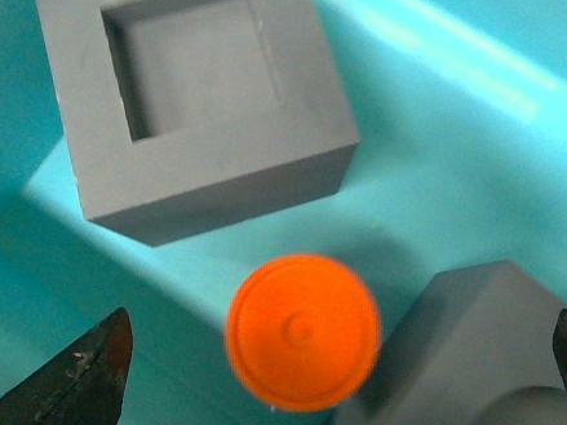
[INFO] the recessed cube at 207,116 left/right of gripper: left
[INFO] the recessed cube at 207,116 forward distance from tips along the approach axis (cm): 9
